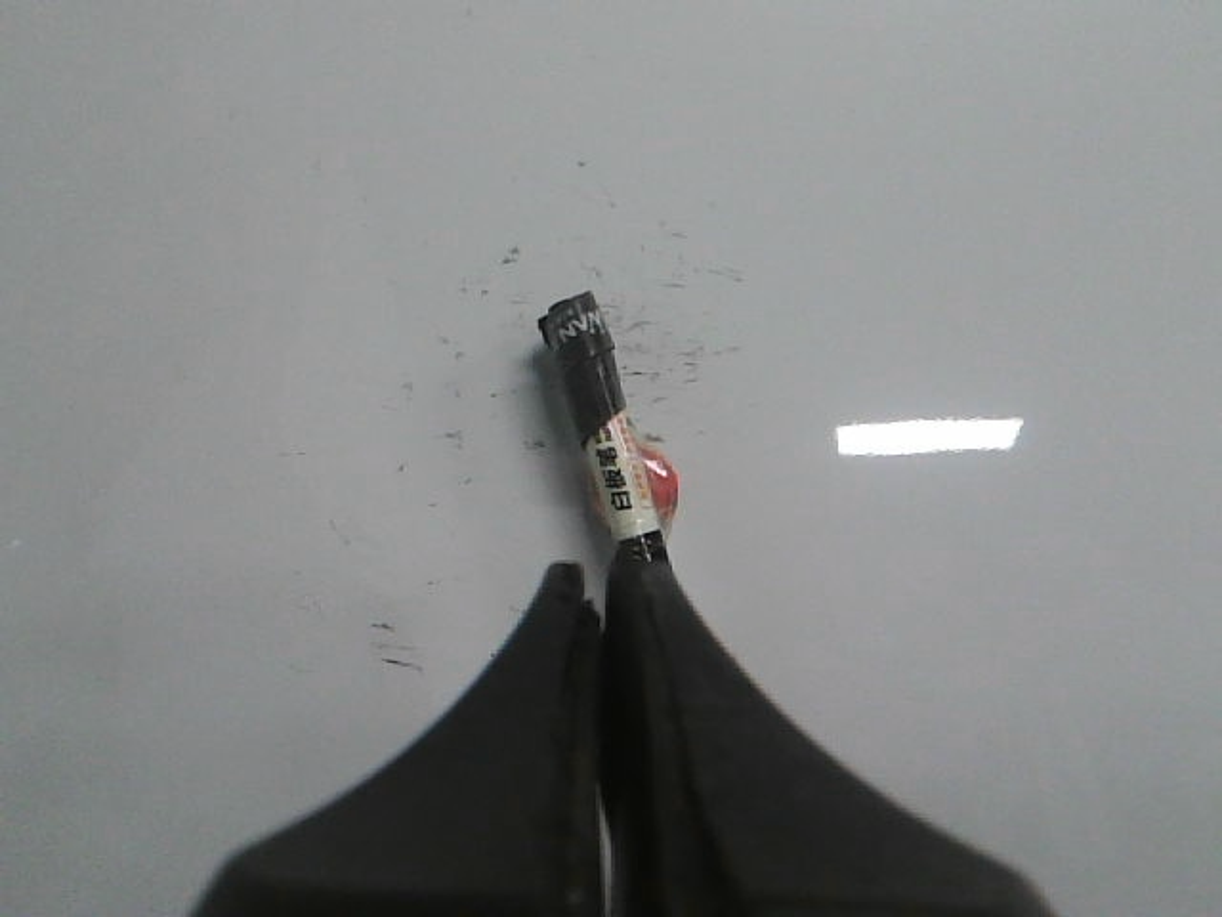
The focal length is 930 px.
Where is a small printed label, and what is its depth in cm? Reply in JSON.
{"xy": [621, 478], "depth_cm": 29.5}
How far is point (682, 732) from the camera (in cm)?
8.0
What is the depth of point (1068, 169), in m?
0.326
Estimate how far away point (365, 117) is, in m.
0.335
